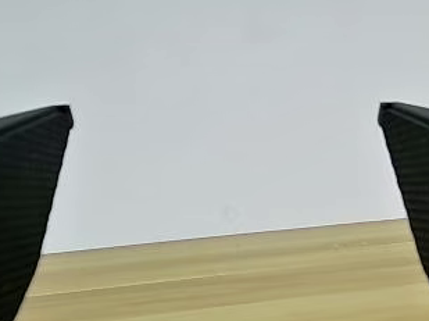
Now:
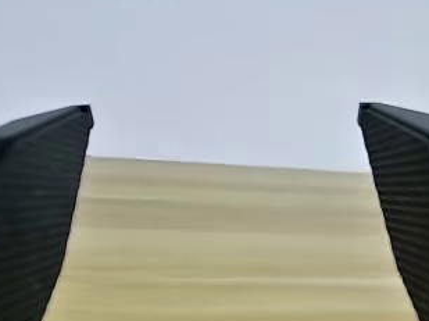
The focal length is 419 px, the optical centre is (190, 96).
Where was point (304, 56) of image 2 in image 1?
[305, 99]
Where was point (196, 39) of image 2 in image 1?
[194, 103]
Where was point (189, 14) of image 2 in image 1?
[183, 81]
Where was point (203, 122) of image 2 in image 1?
[218, 184]
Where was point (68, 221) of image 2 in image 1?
on the gripper
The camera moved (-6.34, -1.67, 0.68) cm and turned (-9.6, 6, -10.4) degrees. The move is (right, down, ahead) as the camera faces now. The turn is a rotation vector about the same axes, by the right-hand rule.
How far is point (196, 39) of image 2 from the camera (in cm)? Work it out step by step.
In image 1: (194, 103)
Lens distortion: small
Without the rotation = (194, 103) rotated by (9.6, -6, 10.4) degrees = (155, 29)
Parallax in x = 155 − 196 = -41 px
Pixels from centre = 155 − 190 = -35 px
Depth = (focal length × move right − pixels from centre × move ahead) ÷ parallax = (419 × (-6.34) − (-35) × 0.68) ÷ (-41) = (-2656.46 − (-23.8)) ÷ (-41) = -2632.66 ÷ (-41) = 64.2 cm
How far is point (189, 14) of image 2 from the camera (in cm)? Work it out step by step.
In image 1: (183, 81)
Lens distortion: small
Without the rotation = (183, 81) rotated by (9.6, -6, 10.4) degrees = (148, 4)
Parallax in x = 148 − 189 = -41 px
Pixels from centre = 148 − 190 = -42 px
Depth = (focal length × move right − pixels from centre × move ahead) ÷ parallax = (419 × (-6.34) − (-42) × 0.68) ÷ (-41) = (-2656.46 − (-28.56)) ÷ (-41) = -2627.9 ÷ (-41) = 64.1 cm
